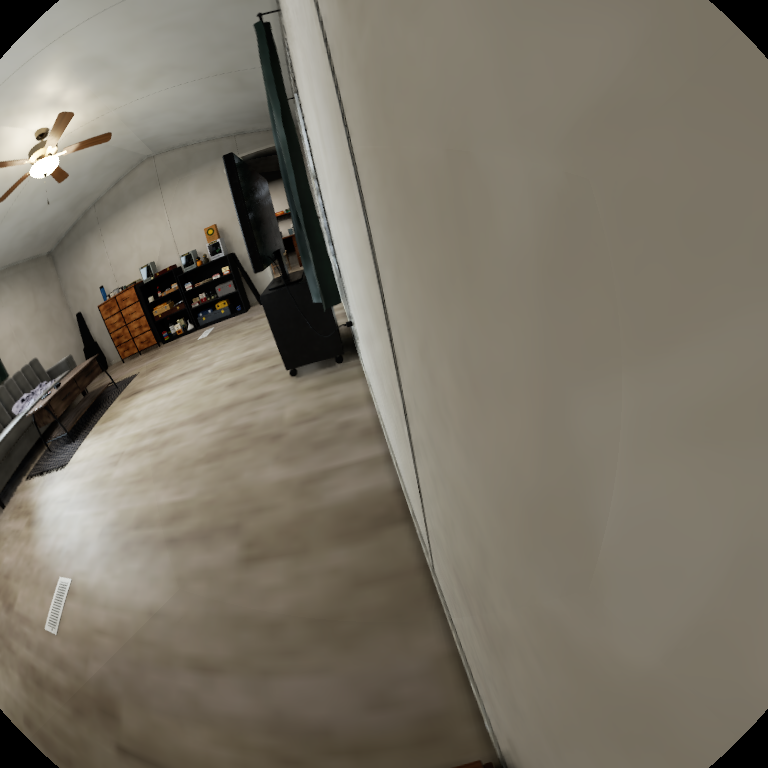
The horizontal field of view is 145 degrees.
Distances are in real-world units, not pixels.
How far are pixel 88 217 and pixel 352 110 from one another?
17.586 ft

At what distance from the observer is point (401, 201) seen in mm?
143

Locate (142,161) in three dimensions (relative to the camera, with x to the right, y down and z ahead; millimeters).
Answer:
(-3259, -3003, 2351)

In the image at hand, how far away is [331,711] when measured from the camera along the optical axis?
39.2 cm

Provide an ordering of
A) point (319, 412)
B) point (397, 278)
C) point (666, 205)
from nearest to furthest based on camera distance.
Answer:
point (666, 205), point (397, 278), point (319, 412)

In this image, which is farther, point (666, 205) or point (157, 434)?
point (157, 434)

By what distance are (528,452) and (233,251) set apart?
14.012ft

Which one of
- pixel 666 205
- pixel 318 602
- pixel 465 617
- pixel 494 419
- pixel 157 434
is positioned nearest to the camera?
pixel 666 205

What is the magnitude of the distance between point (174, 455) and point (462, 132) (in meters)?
1.755

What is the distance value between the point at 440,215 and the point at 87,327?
5702 mm

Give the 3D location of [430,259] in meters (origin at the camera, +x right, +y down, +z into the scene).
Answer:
(0.022, -0.058, 0.132)

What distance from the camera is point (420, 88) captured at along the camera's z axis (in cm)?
7.1

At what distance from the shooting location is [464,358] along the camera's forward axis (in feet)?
0.420

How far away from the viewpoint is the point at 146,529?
90.9 centimetres

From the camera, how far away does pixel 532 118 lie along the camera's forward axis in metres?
0.039

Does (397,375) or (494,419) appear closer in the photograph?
(494,419)

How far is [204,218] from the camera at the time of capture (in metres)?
3.069

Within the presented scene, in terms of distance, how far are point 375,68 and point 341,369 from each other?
5.439 ft

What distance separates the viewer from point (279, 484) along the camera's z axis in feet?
3.487

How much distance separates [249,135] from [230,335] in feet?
8.669

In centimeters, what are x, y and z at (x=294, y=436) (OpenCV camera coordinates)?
(-39.8, 23.3, 129.4)

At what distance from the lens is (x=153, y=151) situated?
7.505ft

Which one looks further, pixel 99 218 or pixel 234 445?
pixel 99 218
